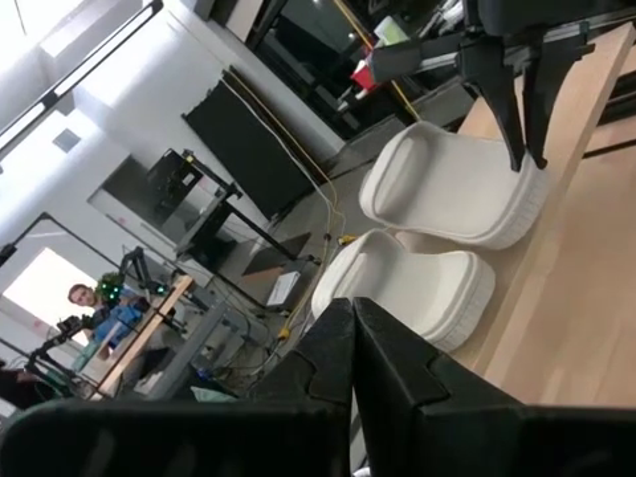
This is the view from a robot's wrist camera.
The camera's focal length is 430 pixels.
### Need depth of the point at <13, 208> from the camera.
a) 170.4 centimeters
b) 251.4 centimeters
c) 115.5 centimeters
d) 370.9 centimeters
d) 370.9 centimeters

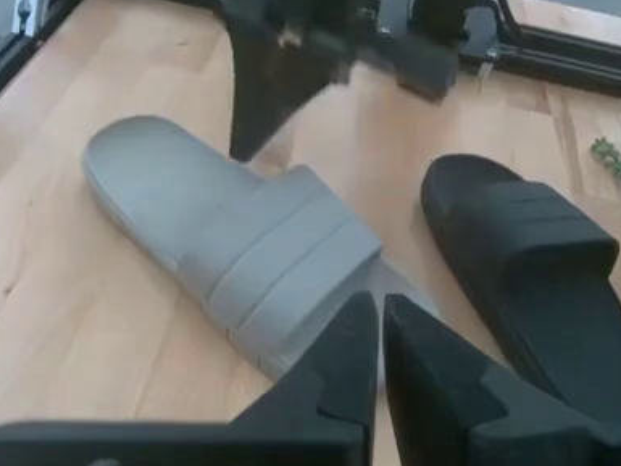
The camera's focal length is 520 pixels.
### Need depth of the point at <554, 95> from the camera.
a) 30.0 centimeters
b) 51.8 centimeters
b) 51.8 centimeters

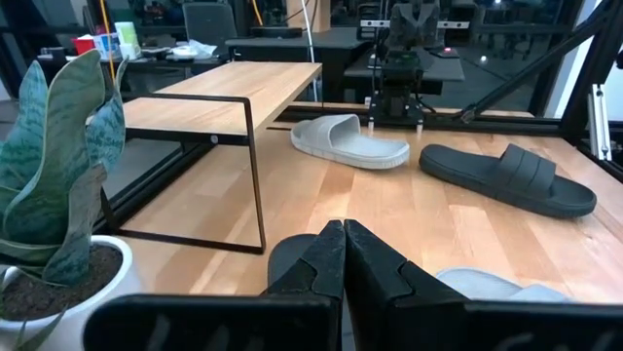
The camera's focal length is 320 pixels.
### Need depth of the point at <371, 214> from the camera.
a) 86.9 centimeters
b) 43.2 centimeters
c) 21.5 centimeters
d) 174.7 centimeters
b) 43.2 centimeters

